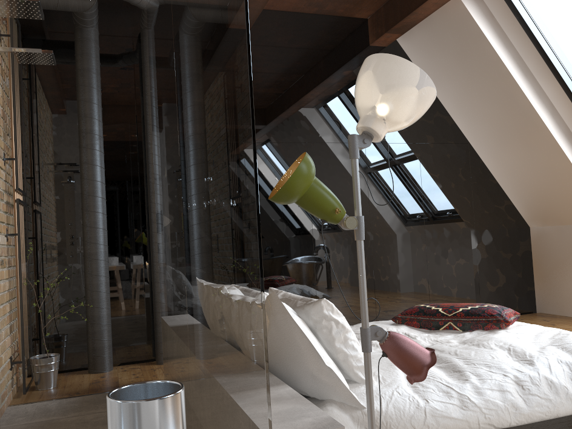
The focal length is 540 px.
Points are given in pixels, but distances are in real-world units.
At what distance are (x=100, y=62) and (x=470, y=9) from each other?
342 cm

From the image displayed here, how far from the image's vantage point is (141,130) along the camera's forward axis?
196 inches

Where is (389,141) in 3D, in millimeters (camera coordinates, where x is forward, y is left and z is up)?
(5816, -1127, 791)

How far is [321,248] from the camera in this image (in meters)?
5.48

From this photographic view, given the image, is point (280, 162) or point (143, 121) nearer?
point (143, 121)

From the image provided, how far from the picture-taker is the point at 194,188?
2.36m

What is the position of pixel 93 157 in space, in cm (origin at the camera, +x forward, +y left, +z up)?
(458, 164, 48)

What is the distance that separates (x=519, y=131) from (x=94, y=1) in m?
4.15

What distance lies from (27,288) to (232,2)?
11.3ft

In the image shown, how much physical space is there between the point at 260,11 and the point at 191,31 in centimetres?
294

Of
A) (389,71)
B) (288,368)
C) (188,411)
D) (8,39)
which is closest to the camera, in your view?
(389,71)

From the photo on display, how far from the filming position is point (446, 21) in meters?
5.20

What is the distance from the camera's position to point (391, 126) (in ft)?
5.51

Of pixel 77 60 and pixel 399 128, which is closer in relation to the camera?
pixel 399 128

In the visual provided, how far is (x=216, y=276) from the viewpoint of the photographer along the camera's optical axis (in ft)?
6.52

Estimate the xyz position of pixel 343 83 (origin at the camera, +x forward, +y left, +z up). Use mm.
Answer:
(5682, -612, 1381)

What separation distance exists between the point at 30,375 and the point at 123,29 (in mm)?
3110

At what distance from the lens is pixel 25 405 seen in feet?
12.1

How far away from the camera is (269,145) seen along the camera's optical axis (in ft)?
17.6

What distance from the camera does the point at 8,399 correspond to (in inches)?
145

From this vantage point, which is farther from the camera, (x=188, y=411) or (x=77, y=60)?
(x=77, y=60)

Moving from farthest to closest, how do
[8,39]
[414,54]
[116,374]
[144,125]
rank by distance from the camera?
[414,54], [144,125], [116,374], [8,39]

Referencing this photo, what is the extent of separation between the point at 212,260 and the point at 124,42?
144 inches
